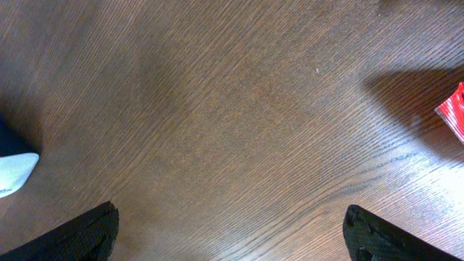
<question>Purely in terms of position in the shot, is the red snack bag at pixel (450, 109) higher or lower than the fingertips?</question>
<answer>Higher</answer>
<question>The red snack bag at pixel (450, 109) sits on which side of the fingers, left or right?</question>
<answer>Right</answer>
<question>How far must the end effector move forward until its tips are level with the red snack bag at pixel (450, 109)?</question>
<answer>About 7.4 cm</answer>
